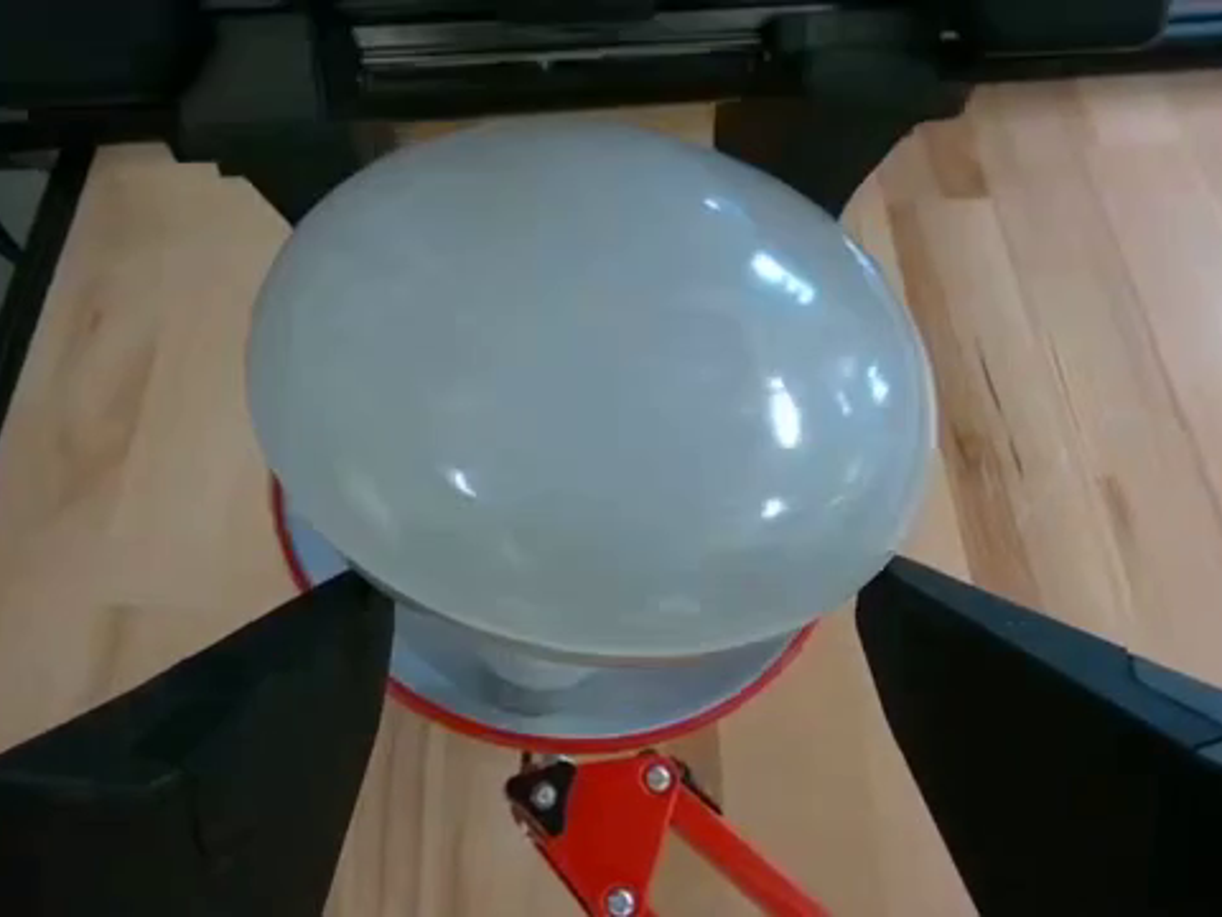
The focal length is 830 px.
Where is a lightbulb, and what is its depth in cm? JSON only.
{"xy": [589, 383], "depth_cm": 8.7}
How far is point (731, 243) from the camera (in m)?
0.09
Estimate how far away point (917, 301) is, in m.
0.35
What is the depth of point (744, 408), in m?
0.09
